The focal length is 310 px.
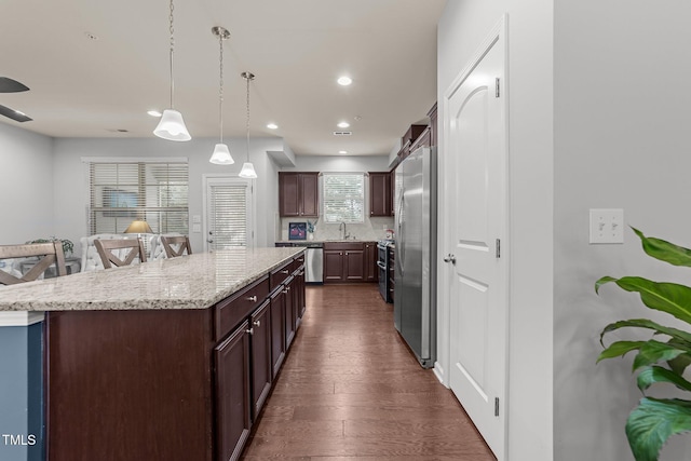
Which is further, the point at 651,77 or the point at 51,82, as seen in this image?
the point at 51,82

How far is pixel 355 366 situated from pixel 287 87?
3.03 m

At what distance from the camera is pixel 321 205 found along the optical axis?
6.74 metres

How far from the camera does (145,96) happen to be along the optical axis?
376 centimetres

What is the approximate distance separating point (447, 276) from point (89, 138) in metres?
6.44

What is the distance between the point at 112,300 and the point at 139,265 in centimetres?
129

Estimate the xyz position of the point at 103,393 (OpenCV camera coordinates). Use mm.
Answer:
(-829, 558, 1055)

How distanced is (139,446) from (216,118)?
4.38 meters

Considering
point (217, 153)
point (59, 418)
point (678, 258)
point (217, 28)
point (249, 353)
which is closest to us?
point (678, 258)

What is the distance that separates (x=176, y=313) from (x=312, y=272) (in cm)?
509

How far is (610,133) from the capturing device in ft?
3.56

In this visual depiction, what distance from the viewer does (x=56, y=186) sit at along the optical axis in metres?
5.36

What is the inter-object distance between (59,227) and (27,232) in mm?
493

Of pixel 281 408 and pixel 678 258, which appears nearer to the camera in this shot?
pixel 678 258

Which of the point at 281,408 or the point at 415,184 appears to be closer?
the point at 281,408

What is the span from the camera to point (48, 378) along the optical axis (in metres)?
1.05

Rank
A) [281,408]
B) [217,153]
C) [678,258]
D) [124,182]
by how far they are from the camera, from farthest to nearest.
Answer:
[124,182], [217,153], [281,408], [678,258]

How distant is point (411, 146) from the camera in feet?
11.6

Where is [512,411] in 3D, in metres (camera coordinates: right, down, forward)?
(0.72, 0.79, 1.34)

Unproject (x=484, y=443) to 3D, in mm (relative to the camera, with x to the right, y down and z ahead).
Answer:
(723, 1108, 1606)

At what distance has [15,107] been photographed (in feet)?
13.0

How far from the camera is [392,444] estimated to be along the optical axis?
1.62 meters

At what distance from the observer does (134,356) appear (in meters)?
1.06
